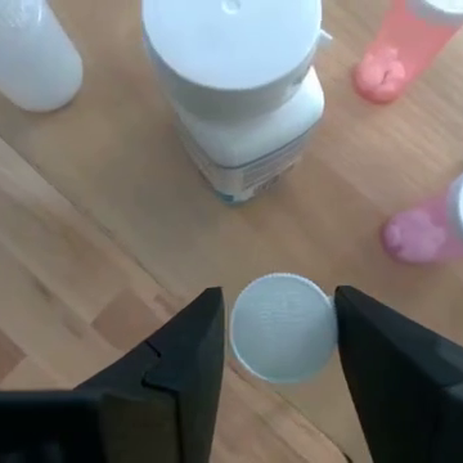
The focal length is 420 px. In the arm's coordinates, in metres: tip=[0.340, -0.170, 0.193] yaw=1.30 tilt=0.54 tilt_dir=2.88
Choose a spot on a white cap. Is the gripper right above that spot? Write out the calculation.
White cap: at (277, 327)
Where the gripper would land: (286, 303)
Gap right in the picture ≈ -0.003 m
Gap up in the picture ≈ -0.006 m
Picture right, in the arm's axes = (cos(yaw), sin(yaw)) = (cos(1.30), sin(1.30)) = (0.267, 0.964)
Picture up, in the arm's axes = (-sin(yaw), cos(yaw)) = (-0.964, 0.267)
Move = gap right × picture right + gap up × picture up = -0.003 × (0.267, 0.964) + (-0.006) × (-0.964, 0.267) = (0.005, -0.004) m
New position = tip + move = (0.340, -0.170) + (0.005, -0.004) = (0.345, -0.174) m
Distance to move = √(0.005² + (-0.004)²) = 0.006 m
Lined up (within 0.02 m)? 0.006 < 0.02, so yes
